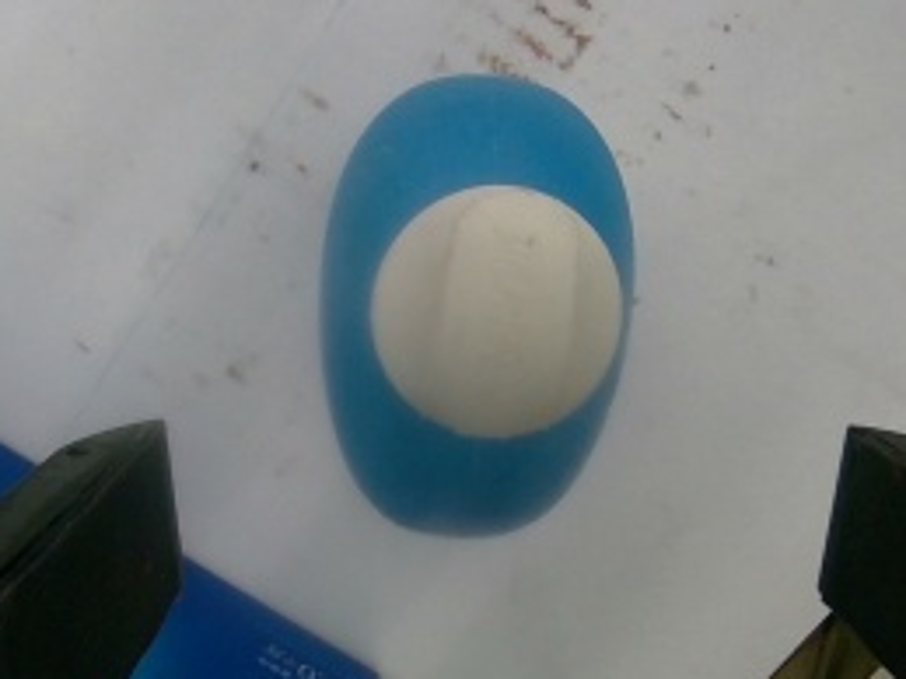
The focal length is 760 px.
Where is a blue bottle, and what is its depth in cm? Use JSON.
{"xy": [477, 309], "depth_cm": 9.2}
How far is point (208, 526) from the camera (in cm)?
30.7
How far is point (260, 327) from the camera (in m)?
0.289
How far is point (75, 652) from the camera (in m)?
0.074
